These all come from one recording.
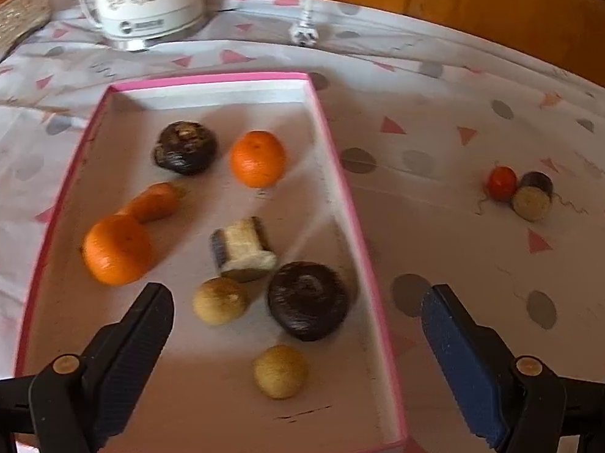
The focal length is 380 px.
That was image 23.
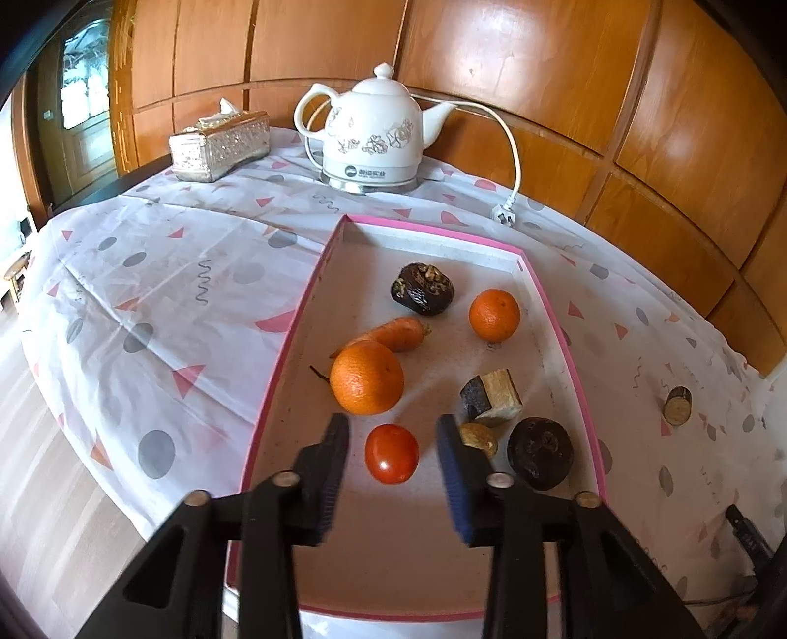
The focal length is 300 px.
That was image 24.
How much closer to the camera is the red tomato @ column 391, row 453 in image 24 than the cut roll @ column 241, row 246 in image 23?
2.5 in
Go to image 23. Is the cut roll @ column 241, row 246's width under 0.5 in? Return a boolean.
False
